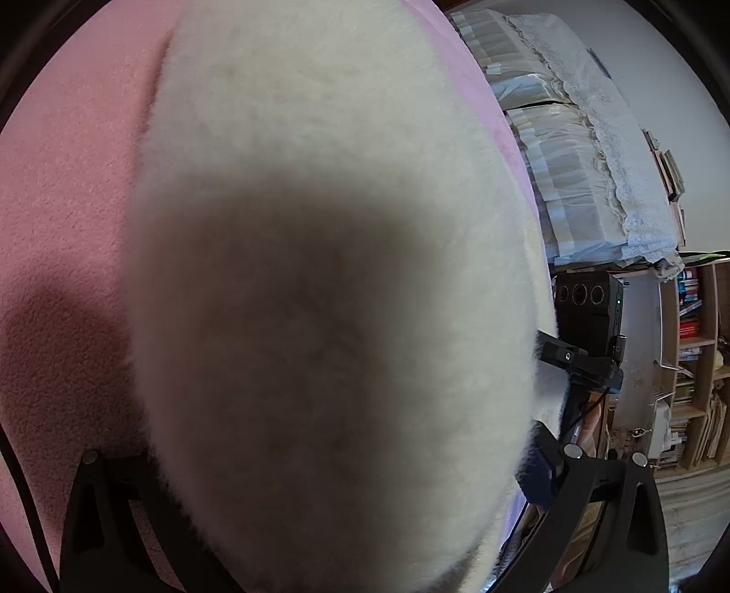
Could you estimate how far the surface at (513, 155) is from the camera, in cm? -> Approximately 44.1 cm.
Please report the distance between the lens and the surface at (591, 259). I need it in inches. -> Approximately 35.6 in.
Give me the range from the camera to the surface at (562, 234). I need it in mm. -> Approximately 869 mm.
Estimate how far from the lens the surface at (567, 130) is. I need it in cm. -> Approximately 74.3 cm.
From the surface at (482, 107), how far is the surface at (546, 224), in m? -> Approximately 0.742 m.
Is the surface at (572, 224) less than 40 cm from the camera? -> No.
